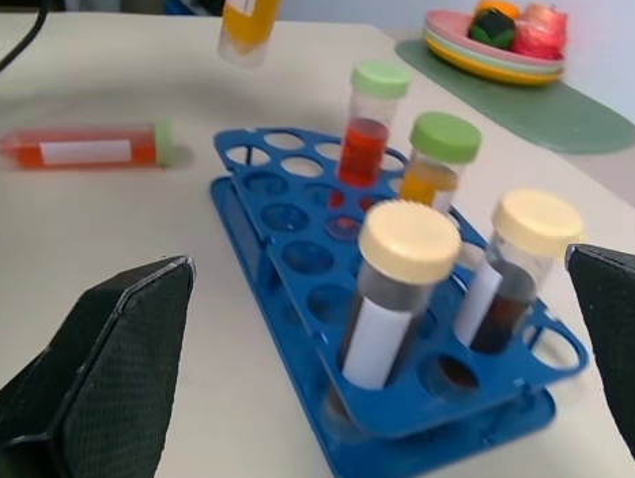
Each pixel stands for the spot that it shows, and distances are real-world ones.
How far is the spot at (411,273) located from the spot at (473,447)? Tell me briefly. Straight line: 0.122 m.
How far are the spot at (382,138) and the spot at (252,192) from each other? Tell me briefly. 0.085 m or so.
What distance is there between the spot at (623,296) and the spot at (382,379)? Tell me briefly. Looks like 0.145 m.
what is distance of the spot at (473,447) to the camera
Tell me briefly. Around 0.251 m.
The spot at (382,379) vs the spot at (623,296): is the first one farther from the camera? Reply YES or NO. YES.
